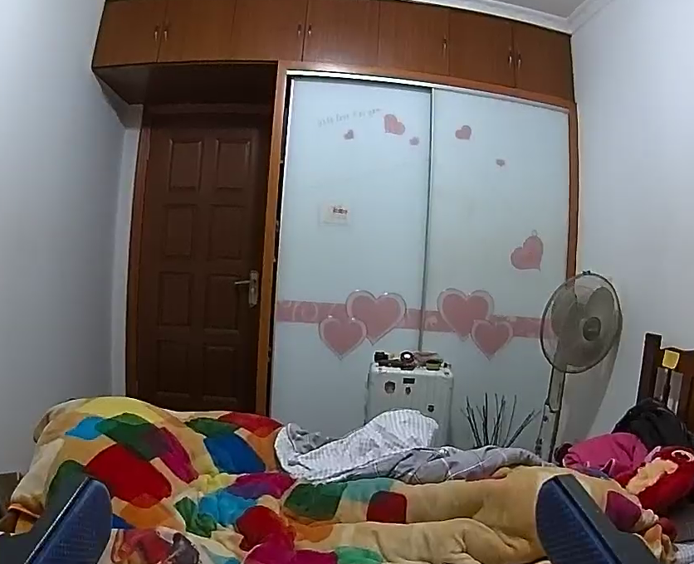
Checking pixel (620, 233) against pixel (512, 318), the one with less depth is pixel (620, 233).
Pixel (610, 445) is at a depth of 153 cm.
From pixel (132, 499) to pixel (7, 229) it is 149 cm.
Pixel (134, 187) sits 308 cm from the camera.
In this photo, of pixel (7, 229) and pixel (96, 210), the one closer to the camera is pixel (7, 229).
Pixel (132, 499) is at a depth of 86 cm.
